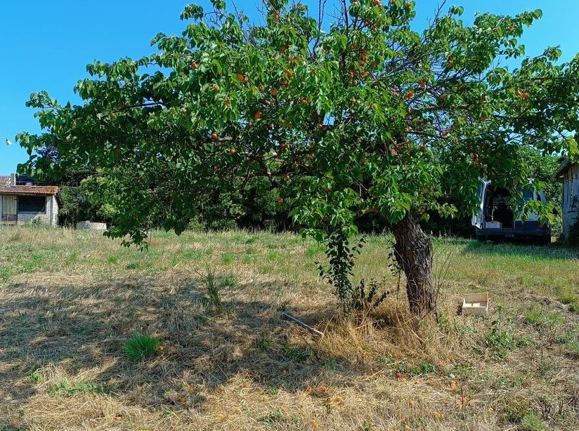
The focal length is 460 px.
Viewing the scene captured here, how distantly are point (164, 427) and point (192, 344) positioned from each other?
184 centimetres

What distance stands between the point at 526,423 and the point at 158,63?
4.03m

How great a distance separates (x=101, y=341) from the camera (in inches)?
220

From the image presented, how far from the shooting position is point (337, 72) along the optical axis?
3843 millimetres

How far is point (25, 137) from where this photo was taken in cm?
376

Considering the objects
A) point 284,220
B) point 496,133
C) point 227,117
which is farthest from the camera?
point 284,220

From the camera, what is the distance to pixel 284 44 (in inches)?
151

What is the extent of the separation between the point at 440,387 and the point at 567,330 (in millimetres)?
2346

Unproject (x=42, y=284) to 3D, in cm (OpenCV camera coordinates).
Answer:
(-435, 122, 808)

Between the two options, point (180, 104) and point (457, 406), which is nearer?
point (180, 104)

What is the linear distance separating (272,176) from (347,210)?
1.76 m

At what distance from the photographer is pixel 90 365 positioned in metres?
4.92

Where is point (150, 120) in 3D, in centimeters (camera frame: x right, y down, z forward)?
(-98, -67, 326)

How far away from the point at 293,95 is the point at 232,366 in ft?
9.96

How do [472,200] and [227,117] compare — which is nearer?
[227,117]

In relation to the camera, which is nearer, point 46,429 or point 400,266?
point 46,429

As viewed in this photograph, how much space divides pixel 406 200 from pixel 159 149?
215 cm

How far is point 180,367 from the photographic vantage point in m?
4.91

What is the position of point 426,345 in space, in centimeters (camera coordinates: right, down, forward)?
(150, 141, 505)

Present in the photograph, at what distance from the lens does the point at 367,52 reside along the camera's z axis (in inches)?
164

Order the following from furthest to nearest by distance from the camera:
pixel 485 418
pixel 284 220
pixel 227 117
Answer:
pixel 284 220 → pixel 485 418 → pixel 227 117

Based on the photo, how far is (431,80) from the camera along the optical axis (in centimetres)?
444

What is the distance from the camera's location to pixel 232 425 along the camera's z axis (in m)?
3.67
